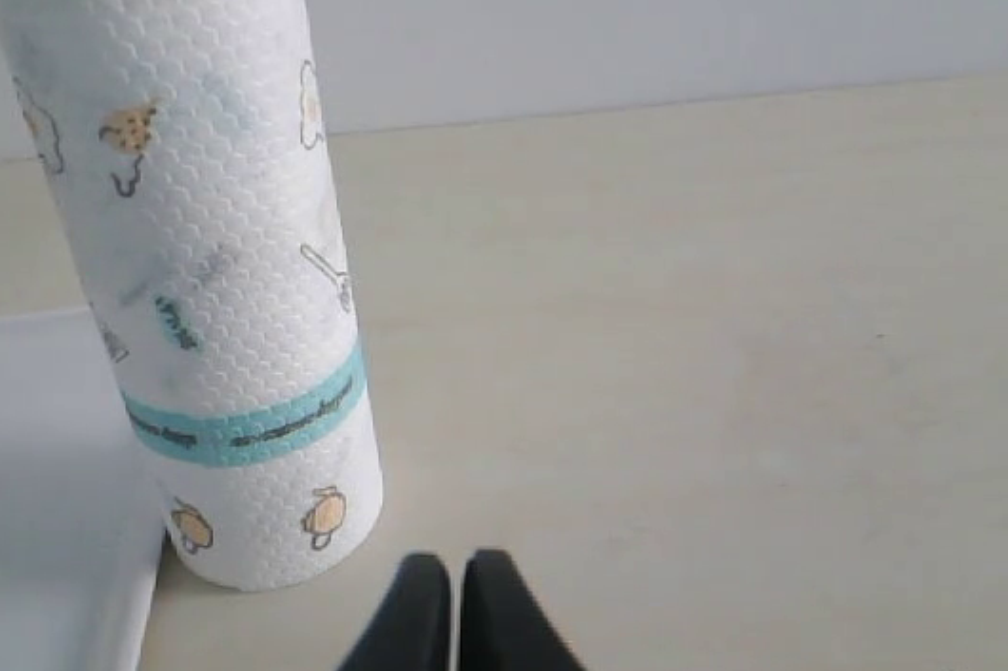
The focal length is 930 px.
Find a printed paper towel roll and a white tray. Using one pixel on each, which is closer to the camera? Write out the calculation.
Printed paper towel roll: at (164, 65), depth ≈ 23.1 cm
White tray: at (12, 531), depth ≈ 37.6 cm
Compare the depths: 23.1 < 37.6
Closer to the camera: printed paper towel roll
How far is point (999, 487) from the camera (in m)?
0.344
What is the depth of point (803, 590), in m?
0.316
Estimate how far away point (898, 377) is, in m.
0.398
